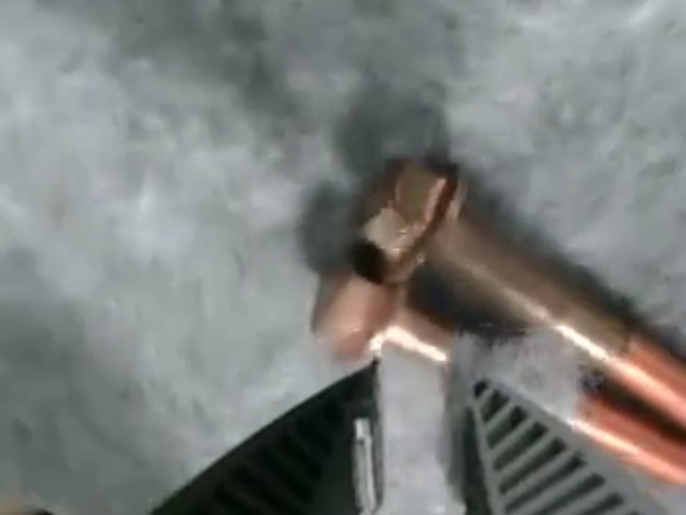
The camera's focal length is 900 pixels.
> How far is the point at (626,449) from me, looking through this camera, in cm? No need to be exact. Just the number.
16
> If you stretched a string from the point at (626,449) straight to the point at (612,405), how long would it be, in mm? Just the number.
9
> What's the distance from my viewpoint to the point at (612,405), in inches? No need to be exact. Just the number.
6
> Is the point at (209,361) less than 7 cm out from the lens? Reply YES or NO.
NO.
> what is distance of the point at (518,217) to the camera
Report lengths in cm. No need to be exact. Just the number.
14
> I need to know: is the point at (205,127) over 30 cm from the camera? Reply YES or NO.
NO.
